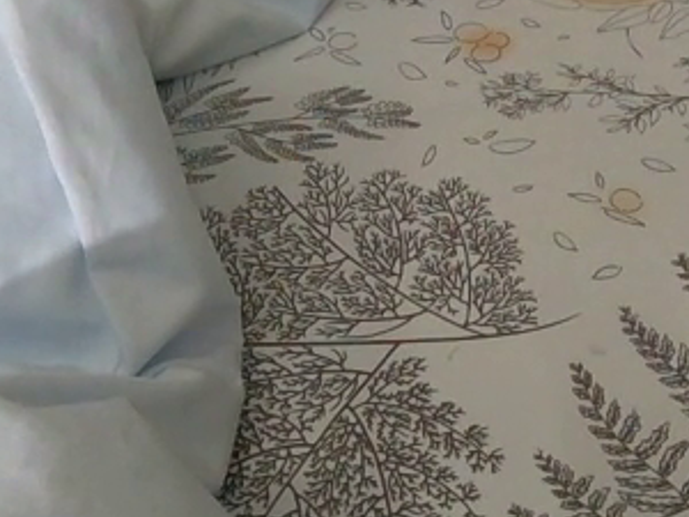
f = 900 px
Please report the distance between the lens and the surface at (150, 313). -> It's about 17.5 cm away.
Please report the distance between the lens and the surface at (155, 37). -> It's about 22.8 cm away.
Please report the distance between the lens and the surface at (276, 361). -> It's about 19.6 cm away.
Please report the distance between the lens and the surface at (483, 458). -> It's about 17.9 cm away.
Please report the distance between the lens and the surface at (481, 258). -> It's about 20.6 cm away.
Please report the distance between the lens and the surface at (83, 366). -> It's about 17.9 cm away.
